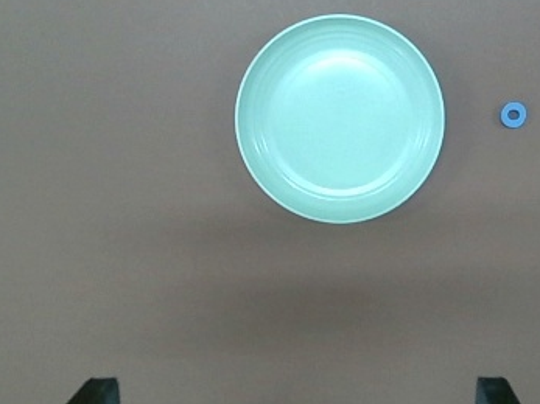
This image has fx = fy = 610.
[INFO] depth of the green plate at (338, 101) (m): 0.58
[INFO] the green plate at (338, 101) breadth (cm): 20
